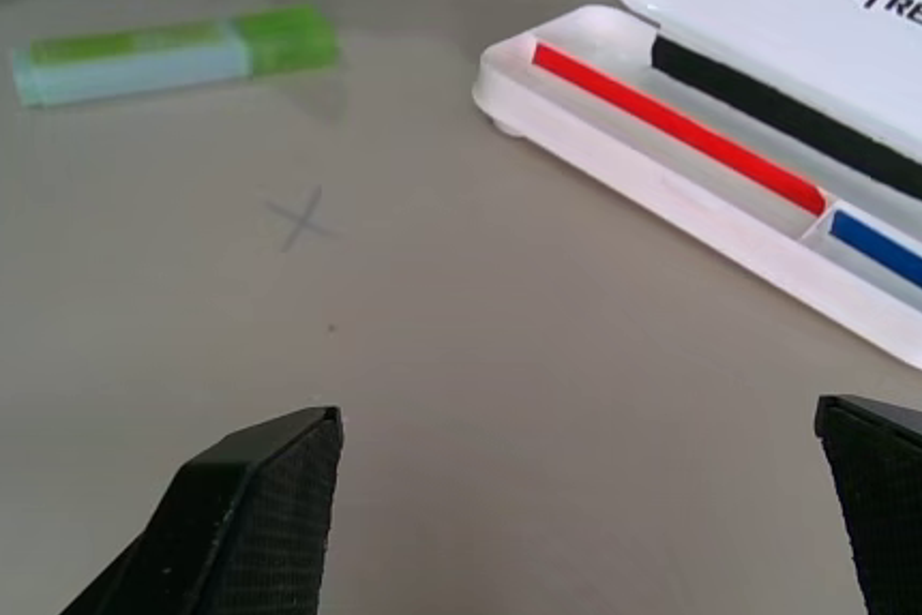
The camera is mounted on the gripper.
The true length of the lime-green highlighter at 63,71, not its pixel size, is 11.1 centimetres.
